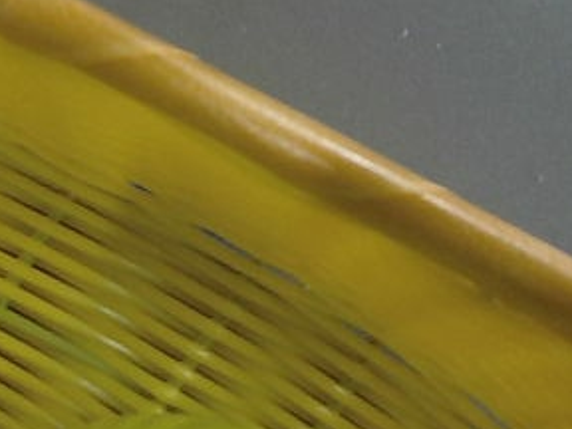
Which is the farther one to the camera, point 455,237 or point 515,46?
point 515,46

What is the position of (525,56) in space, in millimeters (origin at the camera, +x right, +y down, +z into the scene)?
(54, -35, 203)

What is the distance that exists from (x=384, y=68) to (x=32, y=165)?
0.265 ft

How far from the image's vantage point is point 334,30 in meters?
0.207

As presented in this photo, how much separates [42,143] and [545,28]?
0.371 ft

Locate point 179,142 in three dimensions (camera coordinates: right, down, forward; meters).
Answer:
(-0.018, -0.012, 0.155)

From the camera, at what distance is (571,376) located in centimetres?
16.1

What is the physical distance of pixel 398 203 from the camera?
0.460ft

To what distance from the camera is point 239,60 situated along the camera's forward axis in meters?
0.208

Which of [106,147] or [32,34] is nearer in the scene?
[32,34]

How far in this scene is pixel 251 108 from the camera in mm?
140

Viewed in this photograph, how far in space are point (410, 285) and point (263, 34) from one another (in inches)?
2.96

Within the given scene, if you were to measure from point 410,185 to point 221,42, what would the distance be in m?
0.084

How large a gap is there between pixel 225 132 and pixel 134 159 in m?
0.043

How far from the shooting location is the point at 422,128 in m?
0.205

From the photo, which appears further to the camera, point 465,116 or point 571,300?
point 465,116

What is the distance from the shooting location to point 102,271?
0.203 metres

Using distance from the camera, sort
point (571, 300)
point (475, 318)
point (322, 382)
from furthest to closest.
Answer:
point (322, 382)
point (475, 318)
point (571, 300)

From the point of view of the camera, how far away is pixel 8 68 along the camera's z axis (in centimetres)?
16.2

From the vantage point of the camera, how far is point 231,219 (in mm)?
185

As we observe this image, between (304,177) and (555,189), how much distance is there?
83mm

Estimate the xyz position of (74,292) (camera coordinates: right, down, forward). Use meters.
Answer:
(-0.046, 0.017, 0.203)

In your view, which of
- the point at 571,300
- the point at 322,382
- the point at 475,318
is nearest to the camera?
the point at 571,300
